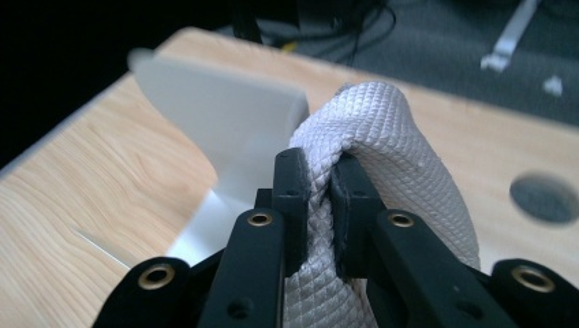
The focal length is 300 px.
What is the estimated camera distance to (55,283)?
0.287 metres

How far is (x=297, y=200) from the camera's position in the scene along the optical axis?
7.7 centimetres

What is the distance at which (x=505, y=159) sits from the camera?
27.5 cm

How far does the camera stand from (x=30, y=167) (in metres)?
0.389

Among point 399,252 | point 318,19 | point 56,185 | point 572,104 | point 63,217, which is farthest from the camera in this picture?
point 318,19

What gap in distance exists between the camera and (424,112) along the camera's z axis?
0.323 metres

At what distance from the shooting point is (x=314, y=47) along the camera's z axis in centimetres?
150.0

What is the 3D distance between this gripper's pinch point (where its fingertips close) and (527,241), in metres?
0.222

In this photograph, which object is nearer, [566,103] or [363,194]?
[363,194]

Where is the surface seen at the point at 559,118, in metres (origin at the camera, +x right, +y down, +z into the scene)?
(0.945, -0.159, 1.030)

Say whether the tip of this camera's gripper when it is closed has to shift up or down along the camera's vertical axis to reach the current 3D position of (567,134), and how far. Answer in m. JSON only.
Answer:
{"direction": "up", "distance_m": 0.034}

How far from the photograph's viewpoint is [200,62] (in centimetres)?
45.3

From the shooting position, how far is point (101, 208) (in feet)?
1.076

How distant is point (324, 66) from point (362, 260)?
35.4cm

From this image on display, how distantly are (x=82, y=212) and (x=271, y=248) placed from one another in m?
0.353

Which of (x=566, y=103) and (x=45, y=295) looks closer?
(x=45, y=295)

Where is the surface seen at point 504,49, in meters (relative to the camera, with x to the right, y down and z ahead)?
(0.921, -0.486, 1.257)

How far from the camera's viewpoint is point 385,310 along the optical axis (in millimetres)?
68

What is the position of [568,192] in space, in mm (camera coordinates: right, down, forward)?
(235, 24, 248)

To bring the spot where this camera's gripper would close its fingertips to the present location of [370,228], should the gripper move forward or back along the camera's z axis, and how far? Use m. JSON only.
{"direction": "back", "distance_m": 0.037}

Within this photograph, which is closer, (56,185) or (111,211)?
(111,211)

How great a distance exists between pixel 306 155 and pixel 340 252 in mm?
37

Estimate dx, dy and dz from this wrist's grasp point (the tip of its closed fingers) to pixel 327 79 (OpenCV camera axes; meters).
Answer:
(0.040, -0.114, 0.267)

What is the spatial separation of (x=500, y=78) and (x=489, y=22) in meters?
0.395

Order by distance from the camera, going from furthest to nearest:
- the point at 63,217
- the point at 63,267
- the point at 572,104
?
1. the point at 572,104
2. the point at 63,217
3. the point at 63,267

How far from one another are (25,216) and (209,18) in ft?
3.229

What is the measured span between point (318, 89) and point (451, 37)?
1314 millimetres
